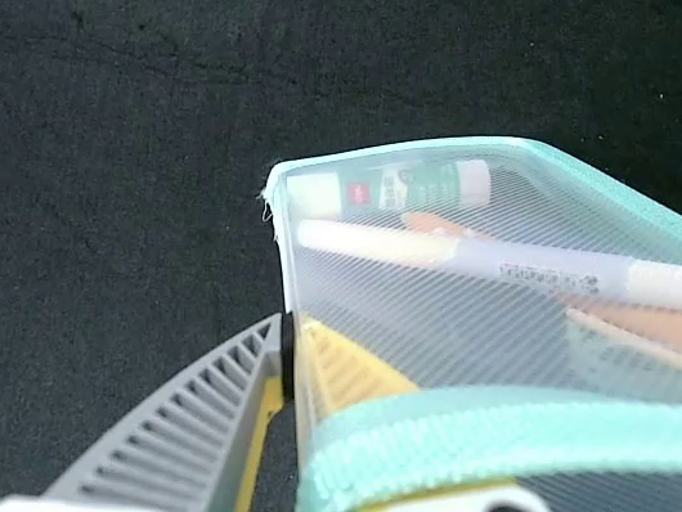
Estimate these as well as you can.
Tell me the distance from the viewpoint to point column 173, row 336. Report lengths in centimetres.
26.9 cm.
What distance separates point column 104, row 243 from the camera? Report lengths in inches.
10.5 in.
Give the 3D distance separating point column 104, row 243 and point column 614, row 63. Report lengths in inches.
9.6 in.
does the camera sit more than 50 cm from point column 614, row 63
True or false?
False.
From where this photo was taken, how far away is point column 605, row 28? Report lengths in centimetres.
26.0 cm.
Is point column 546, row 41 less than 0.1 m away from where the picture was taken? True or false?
False.
